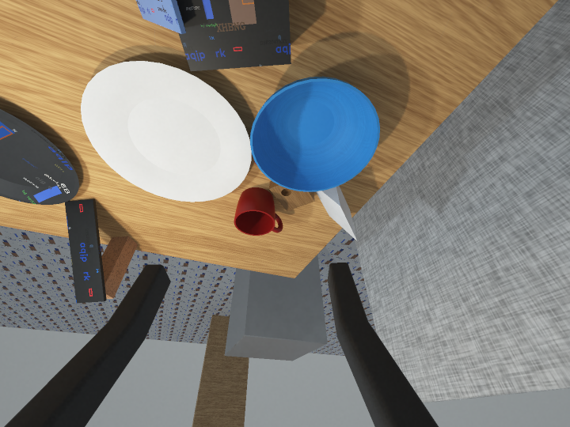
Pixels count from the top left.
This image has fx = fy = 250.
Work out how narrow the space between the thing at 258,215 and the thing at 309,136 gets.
About 65 millimetres.
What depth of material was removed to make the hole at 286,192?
About 11 millimetres.
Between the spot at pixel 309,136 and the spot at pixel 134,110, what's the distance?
About 254 millimetres.
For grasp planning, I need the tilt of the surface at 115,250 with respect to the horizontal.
About 90°.
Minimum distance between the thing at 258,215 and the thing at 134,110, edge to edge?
About 23 millimetres.
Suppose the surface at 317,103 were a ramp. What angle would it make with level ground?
About 3°.
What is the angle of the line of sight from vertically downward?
About 49°.
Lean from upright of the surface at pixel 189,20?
About 90°.
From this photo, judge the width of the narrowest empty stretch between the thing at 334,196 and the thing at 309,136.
About 22 millimetres.
